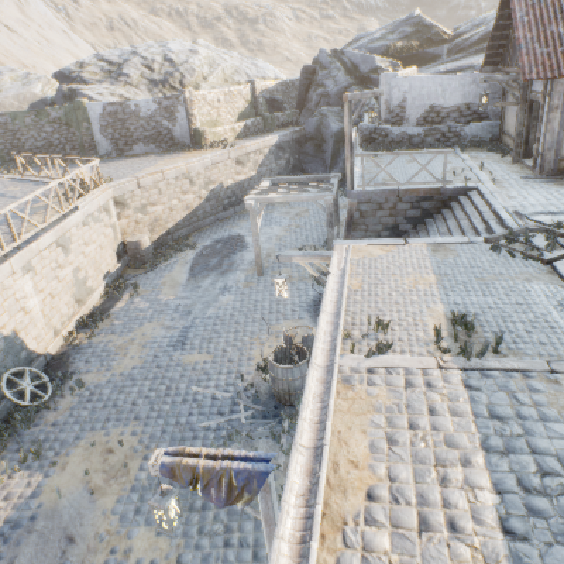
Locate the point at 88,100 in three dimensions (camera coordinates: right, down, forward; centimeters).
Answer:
(-1102, -1035, 2540)

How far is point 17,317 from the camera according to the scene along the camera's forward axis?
1216 cm

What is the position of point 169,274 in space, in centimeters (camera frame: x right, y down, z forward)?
(-453, -35, 1828)

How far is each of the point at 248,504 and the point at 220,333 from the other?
27.9ft

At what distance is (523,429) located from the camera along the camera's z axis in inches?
203

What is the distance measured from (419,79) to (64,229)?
51.1ft

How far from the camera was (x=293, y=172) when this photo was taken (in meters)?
29.0

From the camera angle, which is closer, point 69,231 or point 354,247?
point 354,247

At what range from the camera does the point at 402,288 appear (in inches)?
334

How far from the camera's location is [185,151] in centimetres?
2536

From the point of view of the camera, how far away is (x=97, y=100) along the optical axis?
27054 millimetres

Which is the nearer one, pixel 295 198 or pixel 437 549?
pixel 437 549

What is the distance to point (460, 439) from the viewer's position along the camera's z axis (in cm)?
511

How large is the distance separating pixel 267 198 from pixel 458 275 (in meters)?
8.59

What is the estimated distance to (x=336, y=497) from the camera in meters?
4.62

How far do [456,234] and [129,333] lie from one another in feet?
33.8

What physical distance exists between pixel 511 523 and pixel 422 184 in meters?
11.6

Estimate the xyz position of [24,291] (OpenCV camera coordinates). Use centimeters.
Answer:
(-710, 23, 1254)

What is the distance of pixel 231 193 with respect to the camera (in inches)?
970

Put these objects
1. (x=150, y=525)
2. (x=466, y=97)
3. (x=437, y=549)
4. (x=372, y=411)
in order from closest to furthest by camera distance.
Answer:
(x=437, y=549) → (x=372, y=411) → (x=150, y=525) → (x=466, y=97)

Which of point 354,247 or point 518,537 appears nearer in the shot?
point 518,537

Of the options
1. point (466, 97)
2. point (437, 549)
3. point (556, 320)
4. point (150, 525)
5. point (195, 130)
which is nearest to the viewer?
point (437, 549)

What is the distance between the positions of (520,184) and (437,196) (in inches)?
95.9
